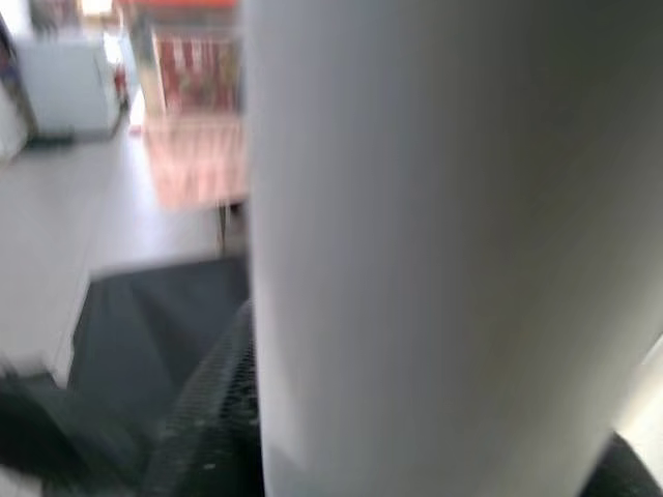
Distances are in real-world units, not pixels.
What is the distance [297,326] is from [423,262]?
22mm

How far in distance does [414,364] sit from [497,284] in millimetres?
16

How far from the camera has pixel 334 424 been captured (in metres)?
0.07

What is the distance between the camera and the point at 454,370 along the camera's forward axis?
2.17 inches

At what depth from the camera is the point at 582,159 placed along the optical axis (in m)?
0.04

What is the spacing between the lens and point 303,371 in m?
0.06

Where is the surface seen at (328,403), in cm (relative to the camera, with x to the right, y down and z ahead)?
(0.0, 2.4, 6.3)

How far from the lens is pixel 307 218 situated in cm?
5.4

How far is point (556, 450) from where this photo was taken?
2.44 inches

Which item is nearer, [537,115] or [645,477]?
[537,115]

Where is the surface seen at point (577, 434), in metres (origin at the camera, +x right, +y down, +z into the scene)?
(0.036, 0.028, 0.061)

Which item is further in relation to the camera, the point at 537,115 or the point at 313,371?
the point at 313,371

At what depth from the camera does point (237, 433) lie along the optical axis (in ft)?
0.23

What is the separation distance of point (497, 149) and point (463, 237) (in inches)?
0.40

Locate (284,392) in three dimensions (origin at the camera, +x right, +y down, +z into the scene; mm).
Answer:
(-8, 24, 67)

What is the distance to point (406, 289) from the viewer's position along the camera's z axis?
0.05 metres

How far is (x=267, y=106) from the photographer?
0.05m
